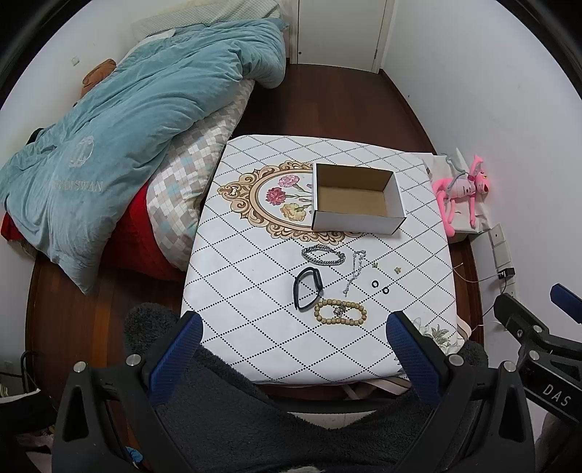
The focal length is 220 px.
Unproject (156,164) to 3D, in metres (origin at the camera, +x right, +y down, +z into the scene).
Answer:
(-0.333, -0.203, 0.445)

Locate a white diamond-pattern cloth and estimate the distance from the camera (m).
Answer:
(254, 291), 0.400 m

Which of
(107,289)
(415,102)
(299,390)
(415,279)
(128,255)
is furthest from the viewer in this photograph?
(415,102)

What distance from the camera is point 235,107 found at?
2.143ft

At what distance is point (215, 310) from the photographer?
15.05 inches

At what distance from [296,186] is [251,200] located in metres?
0.106

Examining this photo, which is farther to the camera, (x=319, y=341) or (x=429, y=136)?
(x=429, y=136)

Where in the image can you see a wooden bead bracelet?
(340, 316)

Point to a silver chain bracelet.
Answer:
(323, 254)

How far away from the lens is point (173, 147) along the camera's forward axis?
19.53 inches

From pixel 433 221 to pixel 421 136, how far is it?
1.188m

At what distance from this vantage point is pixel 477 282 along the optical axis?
30.53 inches

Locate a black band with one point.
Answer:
(308,288)

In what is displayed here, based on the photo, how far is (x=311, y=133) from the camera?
1220 mm

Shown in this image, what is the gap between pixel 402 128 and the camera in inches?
51.32

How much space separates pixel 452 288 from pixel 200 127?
2.579 feet

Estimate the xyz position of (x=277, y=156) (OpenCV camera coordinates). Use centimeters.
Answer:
(-4.0, -23.1, 53.4)

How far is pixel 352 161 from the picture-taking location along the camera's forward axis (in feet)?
1.756

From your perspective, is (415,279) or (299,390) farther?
(299,390)

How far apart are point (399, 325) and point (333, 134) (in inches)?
53.48

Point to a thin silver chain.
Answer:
(354,271)

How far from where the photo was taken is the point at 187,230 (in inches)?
18.41

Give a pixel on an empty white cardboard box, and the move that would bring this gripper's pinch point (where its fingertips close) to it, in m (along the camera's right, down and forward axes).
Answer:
[357, 198], offset (0.144, -0.146, 0.352)
